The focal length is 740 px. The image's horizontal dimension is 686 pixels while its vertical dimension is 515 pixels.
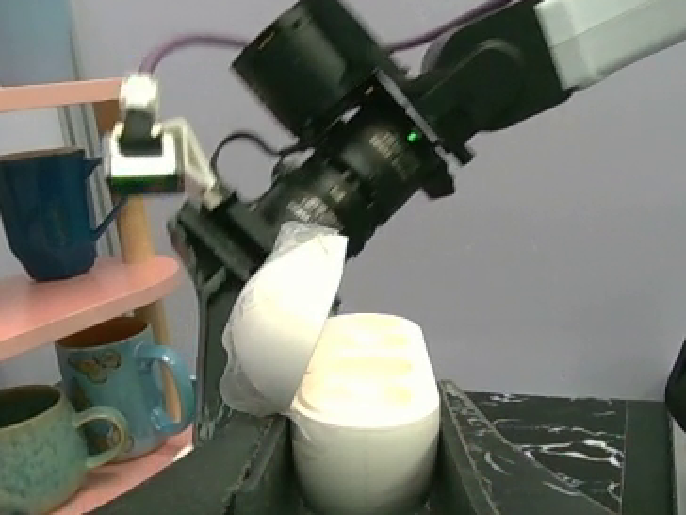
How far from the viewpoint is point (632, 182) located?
755 mm

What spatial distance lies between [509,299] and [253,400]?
743mm

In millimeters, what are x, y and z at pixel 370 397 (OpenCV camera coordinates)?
(4, 22, 112)

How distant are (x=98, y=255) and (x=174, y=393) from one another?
16.7cm

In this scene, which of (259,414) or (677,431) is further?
(677,431)

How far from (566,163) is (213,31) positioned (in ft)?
1.407

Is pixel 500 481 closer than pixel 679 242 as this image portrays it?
Yes

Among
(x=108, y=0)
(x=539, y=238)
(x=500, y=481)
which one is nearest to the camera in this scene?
(x=500, y=481)

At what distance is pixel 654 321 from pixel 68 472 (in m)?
0.602

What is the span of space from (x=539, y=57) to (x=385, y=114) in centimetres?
8.4

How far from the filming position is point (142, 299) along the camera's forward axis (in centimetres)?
61.9

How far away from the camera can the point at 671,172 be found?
74.0cm

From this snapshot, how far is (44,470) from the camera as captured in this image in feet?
1.895

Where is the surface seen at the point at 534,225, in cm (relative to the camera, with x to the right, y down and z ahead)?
(21.0, -3.4, 80.0)

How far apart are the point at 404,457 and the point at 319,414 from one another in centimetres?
1.4

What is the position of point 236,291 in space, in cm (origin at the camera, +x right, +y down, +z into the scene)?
(-5.4, 1.8, 37.6)

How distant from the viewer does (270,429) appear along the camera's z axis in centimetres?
10.9

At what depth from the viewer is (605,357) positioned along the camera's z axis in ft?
2.651

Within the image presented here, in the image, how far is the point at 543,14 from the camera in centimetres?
37.2

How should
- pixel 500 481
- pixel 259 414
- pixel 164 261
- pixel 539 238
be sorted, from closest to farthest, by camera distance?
pixel 500 481
pixel 259 414
pixel 164 261
pixel 539 238

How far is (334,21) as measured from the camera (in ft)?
1.261

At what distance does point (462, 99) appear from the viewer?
1.239 ft

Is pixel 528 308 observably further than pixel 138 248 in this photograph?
Yes
